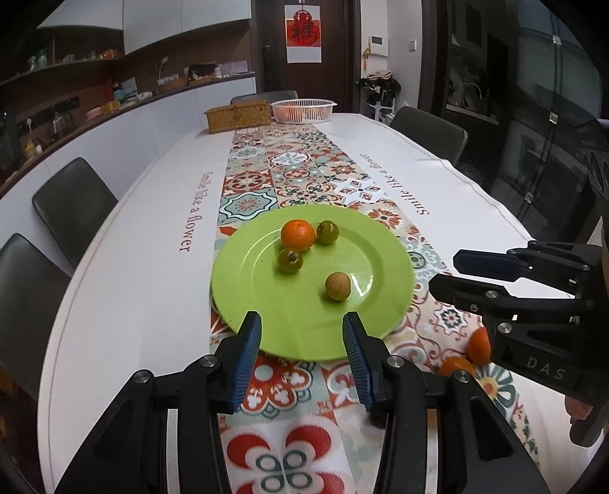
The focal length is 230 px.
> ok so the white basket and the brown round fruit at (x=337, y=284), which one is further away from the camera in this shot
The white basket is farther.
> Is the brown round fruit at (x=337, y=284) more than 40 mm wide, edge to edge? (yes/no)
No
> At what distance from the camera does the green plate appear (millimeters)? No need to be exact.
The camera is 215 mm from the green plate.
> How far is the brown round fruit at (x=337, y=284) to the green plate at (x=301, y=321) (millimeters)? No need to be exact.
I get 49 mm.
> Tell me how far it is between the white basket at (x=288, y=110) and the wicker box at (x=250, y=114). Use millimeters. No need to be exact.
Around 149 mm.
